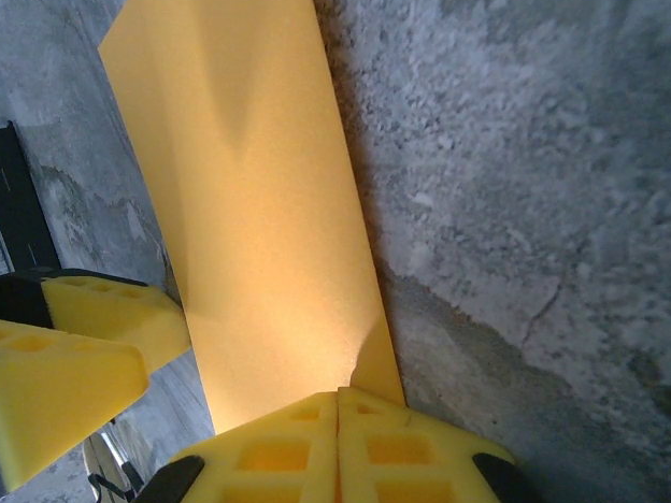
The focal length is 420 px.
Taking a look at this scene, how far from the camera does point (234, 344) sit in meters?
0.128

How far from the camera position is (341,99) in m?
0.070

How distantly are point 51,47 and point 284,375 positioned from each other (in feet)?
0.719

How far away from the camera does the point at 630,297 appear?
0.046 m

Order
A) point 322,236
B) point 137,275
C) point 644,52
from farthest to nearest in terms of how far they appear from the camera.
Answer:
1. point 137,275
2. point 322,236
3. point 644,52

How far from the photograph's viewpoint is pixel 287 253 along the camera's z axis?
91 mm

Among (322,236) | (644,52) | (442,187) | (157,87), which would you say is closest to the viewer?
(644,52)

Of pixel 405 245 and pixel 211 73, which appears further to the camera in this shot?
pixel 211 73

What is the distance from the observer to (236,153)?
0.094 meters

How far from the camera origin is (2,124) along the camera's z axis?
1.678ft

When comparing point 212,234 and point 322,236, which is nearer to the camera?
point 322,236

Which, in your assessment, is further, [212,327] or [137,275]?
[137,275]

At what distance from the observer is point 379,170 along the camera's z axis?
68 mm

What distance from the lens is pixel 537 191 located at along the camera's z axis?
50mm

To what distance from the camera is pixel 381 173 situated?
0.223 ft

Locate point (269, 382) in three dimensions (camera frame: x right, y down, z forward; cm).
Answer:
(-1.9, 3.7, 11.8)

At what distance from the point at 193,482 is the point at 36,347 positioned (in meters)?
0.090

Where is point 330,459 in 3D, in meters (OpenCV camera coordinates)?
(-0.001, 0.031, 0.063)

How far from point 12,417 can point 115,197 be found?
0.120 m

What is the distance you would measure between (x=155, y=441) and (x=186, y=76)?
0.304 m

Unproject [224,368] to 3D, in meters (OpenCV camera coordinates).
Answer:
(-0.038, 0.040, 0.142)

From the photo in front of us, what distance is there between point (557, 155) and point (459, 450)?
1.80 inches

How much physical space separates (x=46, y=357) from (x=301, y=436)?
0.082 metres
